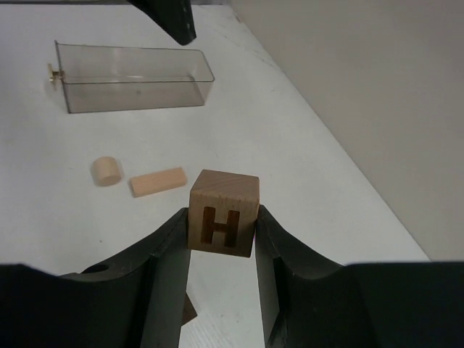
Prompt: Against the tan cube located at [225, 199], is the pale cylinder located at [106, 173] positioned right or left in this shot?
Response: left

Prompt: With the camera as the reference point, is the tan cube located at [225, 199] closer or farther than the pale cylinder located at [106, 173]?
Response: closer

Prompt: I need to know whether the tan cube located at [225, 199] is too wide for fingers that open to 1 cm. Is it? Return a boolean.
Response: true

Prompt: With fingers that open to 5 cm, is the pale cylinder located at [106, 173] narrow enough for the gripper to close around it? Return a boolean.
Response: true

